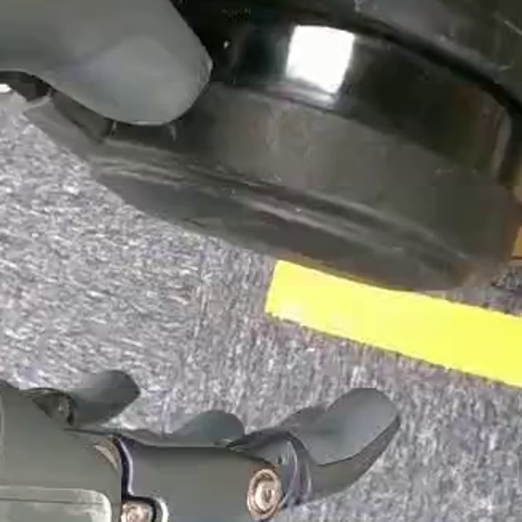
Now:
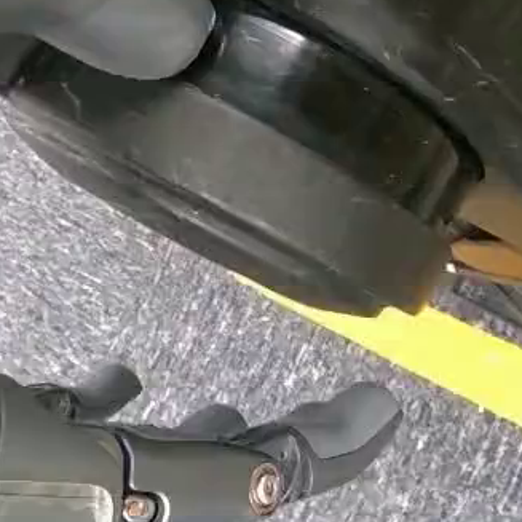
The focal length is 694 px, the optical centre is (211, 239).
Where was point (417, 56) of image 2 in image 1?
[469, 35]
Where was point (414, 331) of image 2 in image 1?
[461, 333]
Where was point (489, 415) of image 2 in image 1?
out of view
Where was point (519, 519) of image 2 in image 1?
out of view
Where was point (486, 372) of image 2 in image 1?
out of view
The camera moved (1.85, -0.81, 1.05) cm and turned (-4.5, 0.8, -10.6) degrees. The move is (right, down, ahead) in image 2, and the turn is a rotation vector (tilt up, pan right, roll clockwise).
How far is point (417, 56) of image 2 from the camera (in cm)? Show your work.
Same point in image 1: (469, 35)
Lens distortion: small
With the camera's turn undone = (469, 35) rotated by (4.5, -0.8, 10.6) degrees = (503, 28)
Disparity in x = 503 - 417 = 86 px
Pixels from centre = 503 - 211 = 292 px
Depth = (focal length · move right - pixels from centre · move ahead) / disparity = (694 · 1.85 - 292 · 1.05) / 86 = (1283.9 - 306.6) / 86 = 977.3 / 86 = 11.4 cm
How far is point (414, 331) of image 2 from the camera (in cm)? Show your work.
Same point in image 1: (461, 333)
Lens distortion: small
With the camera's turn undone = (461, 333) rotated by (4.5, -0.8, 10.6) degrees = (432, 321)
Disparity in x = 432 - 414 = 18 px
Pixels from centre = 432 - 211 = 221 px
Depth = (focal length · move right - pixels from centre · move ahead) / disparity = (694 · 1.85 - 221 · 1.05) / 18 = (1283.9 - 232.05) / 18 = 1051.85 / 18 = 58.4 cm
